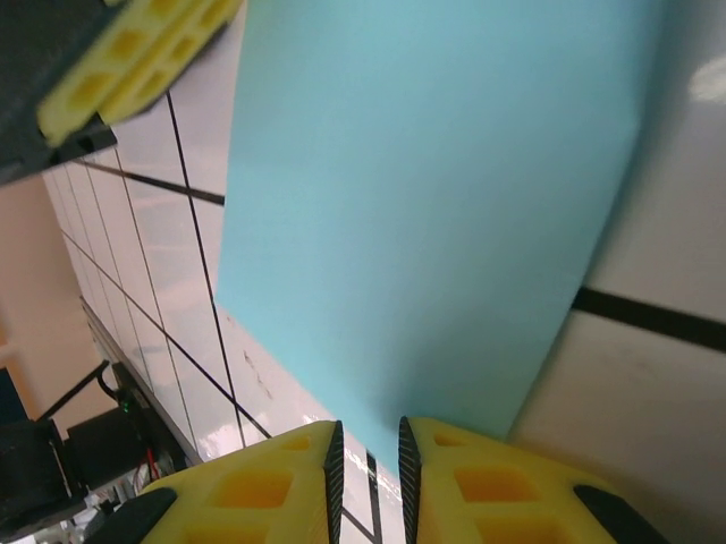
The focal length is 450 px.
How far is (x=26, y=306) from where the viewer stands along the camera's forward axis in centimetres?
60.4

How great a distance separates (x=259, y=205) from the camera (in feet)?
0.43

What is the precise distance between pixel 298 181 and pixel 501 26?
0.06 meters

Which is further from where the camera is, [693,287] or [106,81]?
[106,81]

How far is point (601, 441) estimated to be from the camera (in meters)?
0.07

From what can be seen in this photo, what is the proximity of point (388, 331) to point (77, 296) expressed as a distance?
678 mm

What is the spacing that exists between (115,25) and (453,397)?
0.09 meters

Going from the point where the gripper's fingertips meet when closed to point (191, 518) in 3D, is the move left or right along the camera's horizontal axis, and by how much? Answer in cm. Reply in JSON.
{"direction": "left", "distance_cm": 2.4}

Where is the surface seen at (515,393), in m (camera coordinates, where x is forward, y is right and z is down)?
(0.079, 0.027, 0.021)

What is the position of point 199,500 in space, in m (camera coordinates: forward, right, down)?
(0.061, -0.023, 0.031)

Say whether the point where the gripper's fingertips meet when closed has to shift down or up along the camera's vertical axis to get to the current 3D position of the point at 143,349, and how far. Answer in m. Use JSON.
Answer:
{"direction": "down", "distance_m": 0.025}

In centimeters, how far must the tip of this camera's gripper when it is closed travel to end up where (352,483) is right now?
5.6

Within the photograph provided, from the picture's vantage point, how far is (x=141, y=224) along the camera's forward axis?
9.68 inches

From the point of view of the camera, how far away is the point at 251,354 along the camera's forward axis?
0.17 metres

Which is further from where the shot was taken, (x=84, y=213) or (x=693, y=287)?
(x=84, y=213)

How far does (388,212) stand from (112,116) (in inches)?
2.67

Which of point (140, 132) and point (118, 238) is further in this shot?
point (118, 238)

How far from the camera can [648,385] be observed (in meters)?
0.06

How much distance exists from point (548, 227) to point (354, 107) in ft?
0.15

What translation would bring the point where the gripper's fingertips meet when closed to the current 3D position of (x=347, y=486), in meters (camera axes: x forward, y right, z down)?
(0.050, -0.007, 0.033)

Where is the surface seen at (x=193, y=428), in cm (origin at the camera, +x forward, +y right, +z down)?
(30.4, -11.6, 10.4)

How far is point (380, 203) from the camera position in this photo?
0.299 ft

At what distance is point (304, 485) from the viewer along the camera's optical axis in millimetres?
64

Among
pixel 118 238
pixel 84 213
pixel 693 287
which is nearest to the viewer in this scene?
pixel 693 287

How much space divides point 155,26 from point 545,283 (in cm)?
7.9

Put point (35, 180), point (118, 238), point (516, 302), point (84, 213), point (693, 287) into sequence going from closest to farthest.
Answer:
1. point (693, 287)
2. point (516, 302)
3. point (118, 238)
4. point (84, 213)
5. point (35, 180)

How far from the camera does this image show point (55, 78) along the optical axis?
0.218ft
